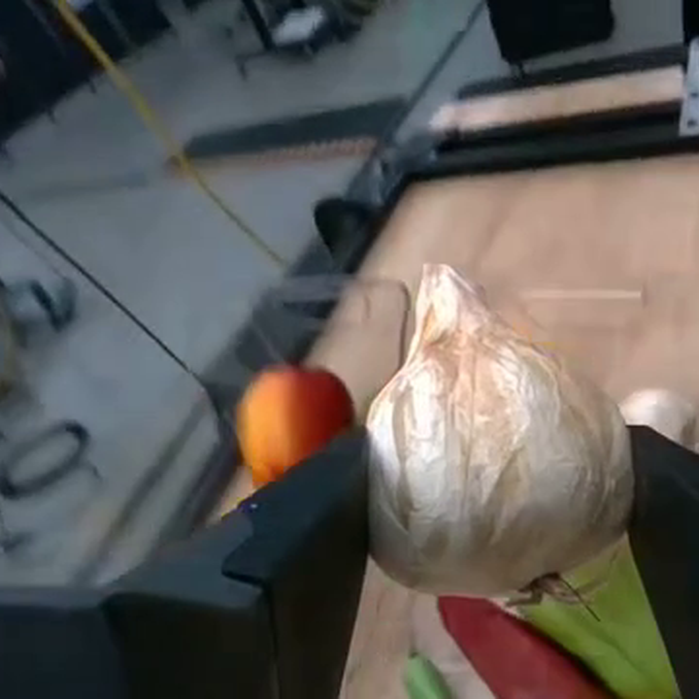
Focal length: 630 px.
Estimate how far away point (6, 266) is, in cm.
301.7
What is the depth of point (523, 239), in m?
0.564
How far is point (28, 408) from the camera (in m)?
2.263
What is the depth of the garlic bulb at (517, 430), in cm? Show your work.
Actual size ≈ 4.2 cm
Opposite edges: (367, 430), (626, 430)
Size in pixels = 626 - 367 = 259 px
Distance = focal length · actual size / size in pixels = 630 · 4.2 / 259 = 10.2 cm
